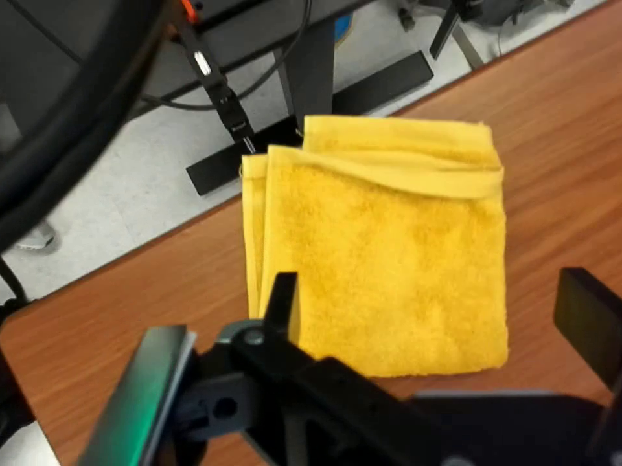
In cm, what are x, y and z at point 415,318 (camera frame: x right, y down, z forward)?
(7.5, 6.1, 33.4)

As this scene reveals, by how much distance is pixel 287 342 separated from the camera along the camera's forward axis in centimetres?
11.3

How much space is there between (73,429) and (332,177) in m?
0.253

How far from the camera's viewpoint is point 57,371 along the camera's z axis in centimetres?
35.0

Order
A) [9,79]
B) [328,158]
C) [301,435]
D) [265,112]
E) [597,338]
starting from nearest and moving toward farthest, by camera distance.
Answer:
1. [301,435]
2. [597,338]
3. [328,158]
4. [9,79]
5. [265,112]

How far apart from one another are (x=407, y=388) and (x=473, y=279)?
0.092m

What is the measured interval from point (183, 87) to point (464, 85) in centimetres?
22.7

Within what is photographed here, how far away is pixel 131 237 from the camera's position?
45.86 inches

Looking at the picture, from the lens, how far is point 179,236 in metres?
0.350

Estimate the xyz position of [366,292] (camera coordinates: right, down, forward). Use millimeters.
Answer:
(40, 43, 336)

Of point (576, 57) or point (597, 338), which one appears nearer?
point (597, 338)

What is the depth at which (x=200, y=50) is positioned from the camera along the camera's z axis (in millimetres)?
387

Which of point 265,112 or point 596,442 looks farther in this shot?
point 265,112

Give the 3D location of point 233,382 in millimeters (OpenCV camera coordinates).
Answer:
(-18, 35, 112)

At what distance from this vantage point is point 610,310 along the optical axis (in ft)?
0.410

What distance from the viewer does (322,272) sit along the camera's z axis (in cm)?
33.6

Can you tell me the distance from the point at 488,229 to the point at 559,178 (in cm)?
7.0

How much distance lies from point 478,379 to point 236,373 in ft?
0.898

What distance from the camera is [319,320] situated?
0.335 m

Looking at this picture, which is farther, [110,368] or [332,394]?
[110,368]

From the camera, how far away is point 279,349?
4.32 inches

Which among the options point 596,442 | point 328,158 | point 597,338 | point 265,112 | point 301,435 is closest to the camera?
point 596,442

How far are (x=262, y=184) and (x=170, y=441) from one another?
0.874 feet
